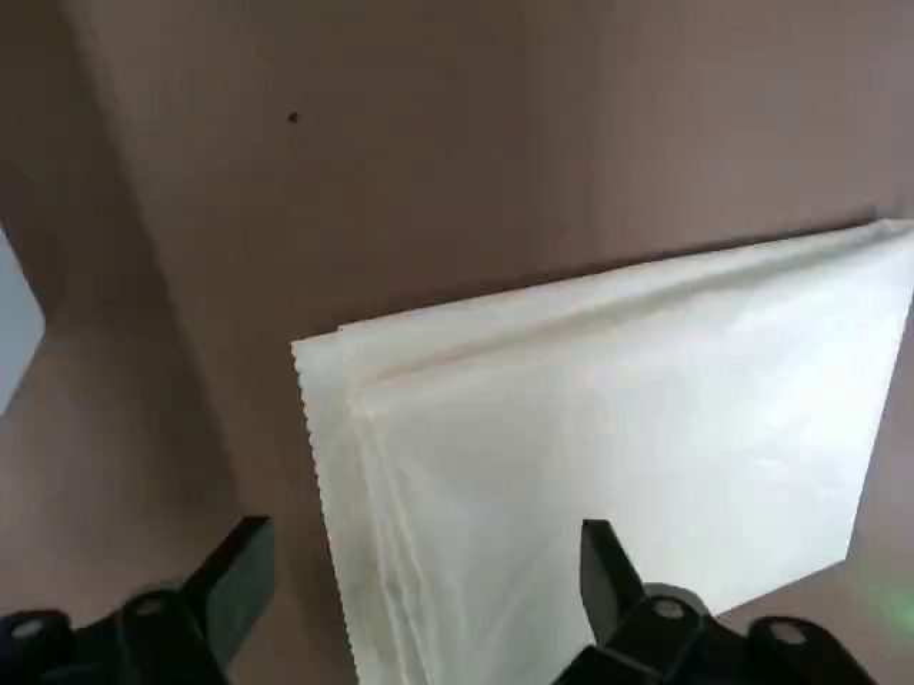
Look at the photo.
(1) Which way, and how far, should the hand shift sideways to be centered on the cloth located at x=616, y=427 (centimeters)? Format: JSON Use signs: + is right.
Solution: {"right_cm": 9}
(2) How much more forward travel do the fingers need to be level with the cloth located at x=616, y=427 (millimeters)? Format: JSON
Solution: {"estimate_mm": 128}
